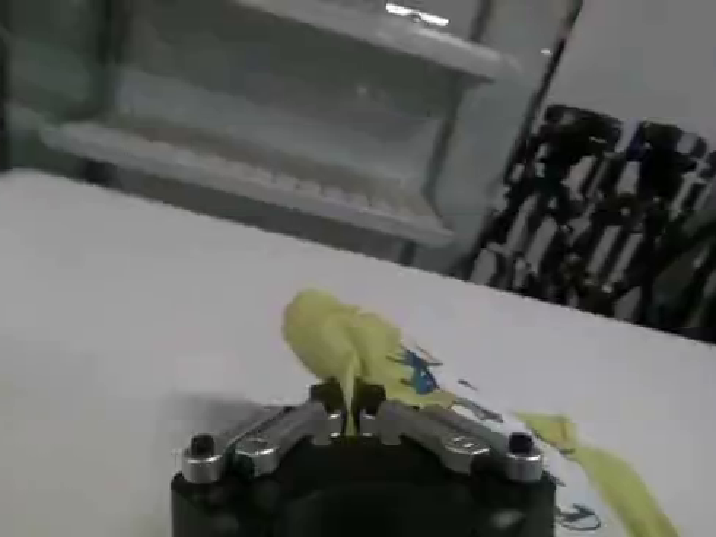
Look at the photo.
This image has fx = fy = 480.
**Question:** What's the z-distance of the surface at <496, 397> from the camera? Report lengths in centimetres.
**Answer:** Approximately 40.4 centimetres

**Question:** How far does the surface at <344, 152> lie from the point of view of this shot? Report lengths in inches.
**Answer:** Approximately 53.7 inches

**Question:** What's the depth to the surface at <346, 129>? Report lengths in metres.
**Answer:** Approximately 1.341 metres

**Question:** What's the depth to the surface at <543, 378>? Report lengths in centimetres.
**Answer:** Approximately 46.0 centimetres

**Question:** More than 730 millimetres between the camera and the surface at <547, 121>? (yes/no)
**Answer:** Yes

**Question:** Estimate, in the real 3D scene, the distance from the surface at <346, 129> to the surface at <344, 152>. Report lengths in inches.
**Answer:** Approximately 2.5 inches

